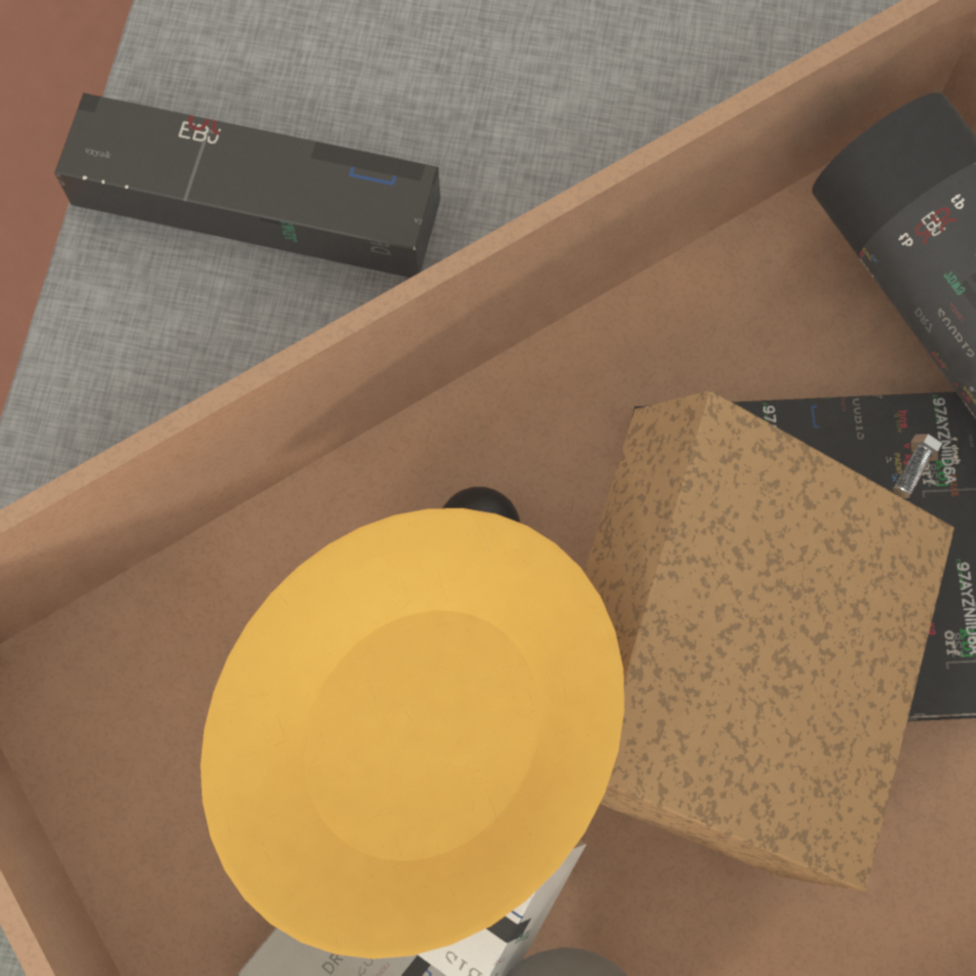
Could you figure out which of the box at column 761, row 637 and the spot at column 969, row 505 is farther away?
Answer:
the spot at column 969, row 505
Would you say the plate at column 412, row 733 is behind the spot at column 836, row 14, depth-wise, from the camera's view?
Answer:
nope
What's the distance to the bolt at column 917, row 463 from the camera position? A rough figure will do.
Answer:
roughly 0.70 metres
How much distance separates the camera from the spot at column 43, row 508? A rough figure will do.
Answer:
roughly 0.66 metres
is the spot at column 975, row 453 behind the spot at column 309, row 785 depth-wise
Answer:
yep
